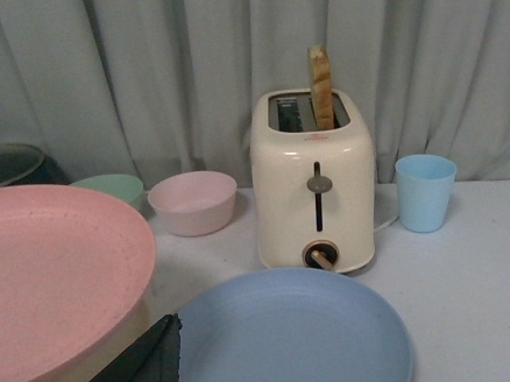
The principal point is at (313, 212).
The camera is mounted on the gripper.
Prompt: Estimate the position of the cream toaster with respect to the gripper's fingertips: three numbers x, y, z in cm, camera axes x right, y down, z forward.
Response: (-1.0, -6.1, 35.0)

